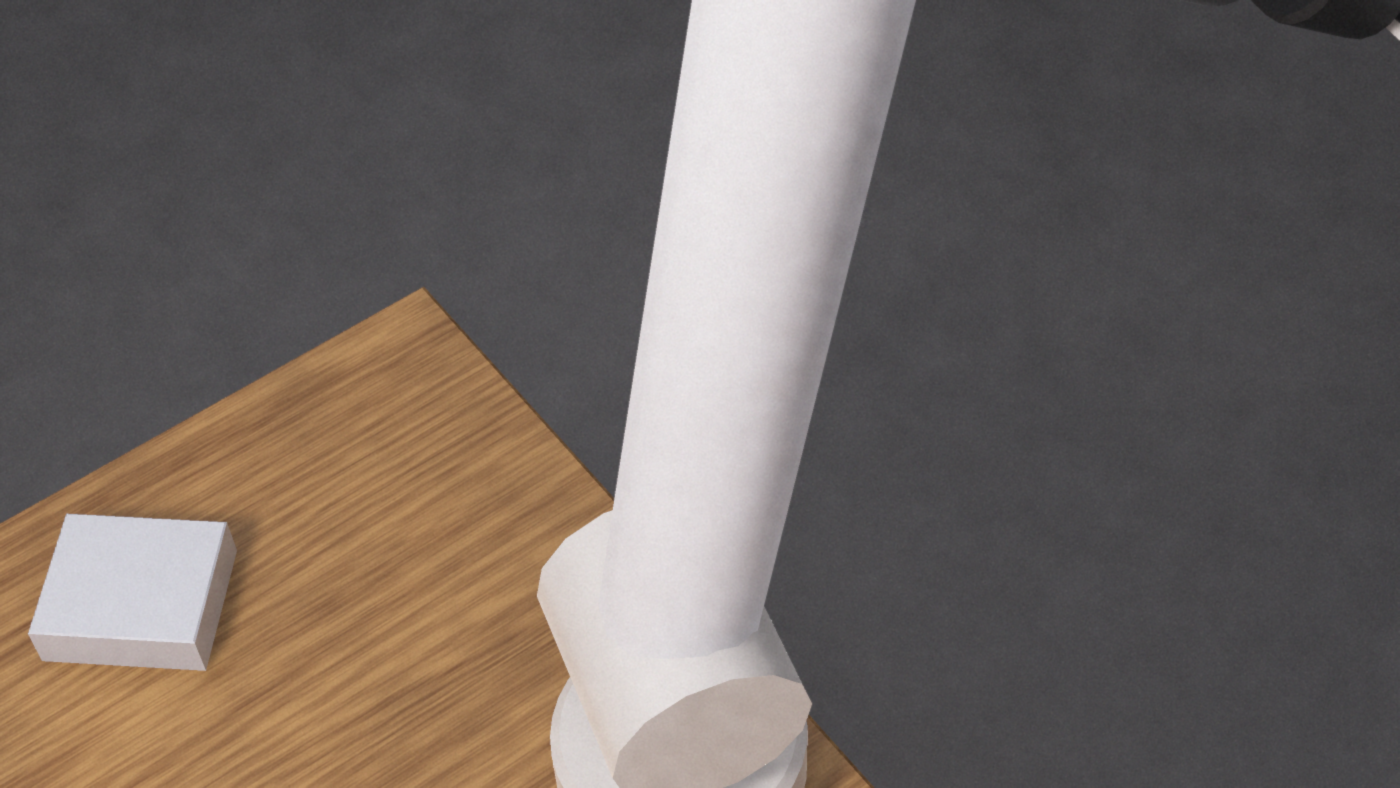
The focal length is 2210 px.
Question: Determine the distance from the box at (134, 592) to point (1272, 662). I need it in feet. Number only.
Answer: 3.4

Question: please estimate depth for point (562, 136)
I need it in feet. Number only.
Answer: 6.9

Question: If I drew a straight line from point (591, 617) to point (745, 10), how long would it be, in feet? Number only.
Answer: 1.0

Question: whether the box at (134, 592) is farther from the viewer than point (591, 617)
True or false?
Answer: True.

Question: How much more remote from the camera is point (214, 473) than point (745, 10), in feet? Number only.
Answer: 1.4

